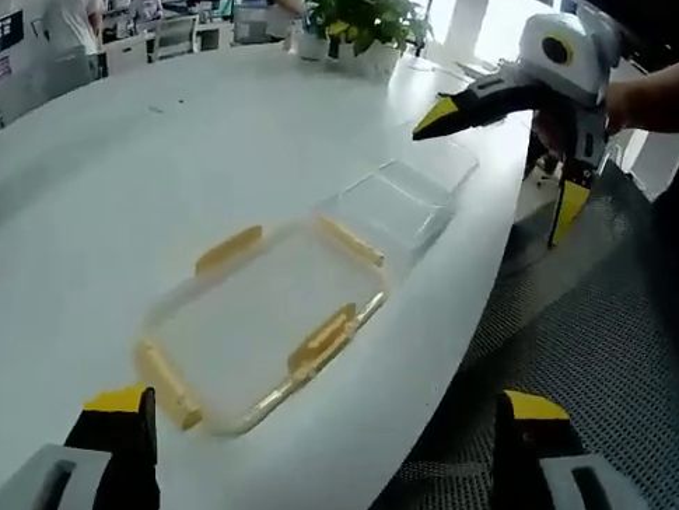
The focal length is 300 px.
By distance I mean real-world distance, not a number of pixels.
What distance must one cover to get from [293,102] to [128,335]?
1.605ft

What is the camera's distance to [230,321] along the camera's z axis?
19.4 cm

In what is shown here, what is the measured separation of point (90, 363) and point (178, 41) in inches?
139.80

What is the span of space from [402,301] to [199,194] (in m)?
0.23

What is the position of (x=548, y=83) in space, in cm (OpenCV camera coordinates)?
(17.7, -14.4, 17.1)

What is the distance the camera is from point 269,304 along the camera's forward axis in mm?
211

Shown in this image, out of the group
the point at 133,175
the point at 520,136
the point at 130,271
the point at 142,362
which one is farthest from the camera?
the point at 520,136

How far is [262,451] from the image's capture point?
0.14m

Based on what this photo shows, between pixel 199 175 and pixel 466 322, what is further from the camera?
pixel 199 175

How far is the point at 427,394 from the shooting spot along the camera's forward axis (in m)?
0.18

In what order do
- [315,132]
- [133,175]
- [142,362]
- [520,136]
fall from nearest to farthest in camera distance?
[142,362] → [133,175] → [315,132] → [520,136]

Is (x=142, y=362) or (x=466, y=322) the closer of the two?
(x=142, y=362)

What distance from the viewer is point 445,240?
300 millimetres

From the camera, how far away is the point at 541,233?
31.6cm

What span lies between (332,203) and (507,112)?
19.8cm

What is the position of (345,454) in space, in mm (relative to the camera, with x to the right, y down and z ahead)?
(4, 119, 148)

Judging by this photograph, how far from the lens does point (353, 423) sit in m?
0.16

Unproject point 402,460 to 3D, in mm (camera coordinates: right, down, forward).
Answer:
(40, 127, 149)

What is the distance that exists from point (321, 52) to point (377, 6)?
0.29 m

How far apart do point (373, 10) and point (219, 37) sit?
3.09 m

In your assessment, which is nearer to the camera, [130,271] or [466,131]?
[130,271]

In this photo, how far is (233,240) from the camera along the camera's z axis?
0.668 ft

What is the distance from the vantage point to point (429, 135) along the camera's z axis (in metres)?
0.22
